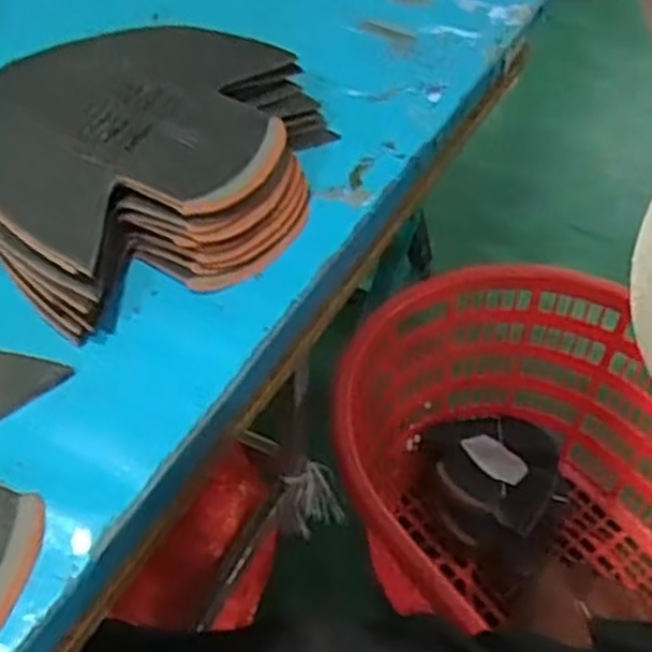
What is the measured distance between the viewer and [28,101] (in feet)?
1.483

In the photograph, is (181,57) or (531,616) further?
(531,616)

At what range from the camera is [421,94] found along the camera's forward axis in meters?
0.539

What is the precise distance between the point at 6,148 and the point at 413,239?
41.18 inches

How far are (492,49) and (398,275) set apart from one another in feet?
2.929

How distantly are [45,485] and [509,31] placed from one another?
0.453 m

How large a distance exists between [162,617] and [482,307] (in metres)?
0.541

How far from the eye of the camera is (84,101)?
452mm

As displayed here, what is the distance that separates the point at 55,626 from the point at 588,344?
37.84 inches

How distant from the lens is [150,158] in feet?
1.390

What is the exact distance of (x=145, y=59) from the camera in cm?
48.2

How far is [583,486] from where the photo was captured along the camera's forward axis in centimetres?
123.8

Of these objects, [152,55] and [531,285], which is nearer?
[152,55]

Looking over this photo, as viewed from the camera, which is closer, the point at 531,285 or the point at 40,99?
the point at 40,99

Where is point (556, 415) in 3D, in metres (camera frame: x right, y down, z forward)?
(0.329, 0.128, 1.233)

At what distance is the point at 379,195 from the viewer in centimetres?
47.0

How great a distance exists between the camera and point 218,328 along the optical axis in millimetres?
398

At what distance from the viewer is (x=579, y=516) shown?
3.926ft

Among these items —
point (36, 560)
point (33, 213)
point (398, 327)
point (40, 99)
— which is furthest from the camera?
point (398, 327)

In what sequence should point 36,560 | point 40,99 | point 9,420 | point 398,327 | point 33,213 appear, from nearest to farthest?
point 36,560, point 9,420, point 33,213, point 40,99, point 398,327

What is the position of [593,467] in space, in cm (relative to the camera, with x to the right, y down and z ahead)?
(38.4, 20.2, 124.0)

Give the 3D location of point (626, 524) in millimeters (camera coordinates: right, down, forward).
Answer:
(416, 275, 1199)

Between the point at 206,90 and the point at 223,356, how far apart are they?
0.166 m
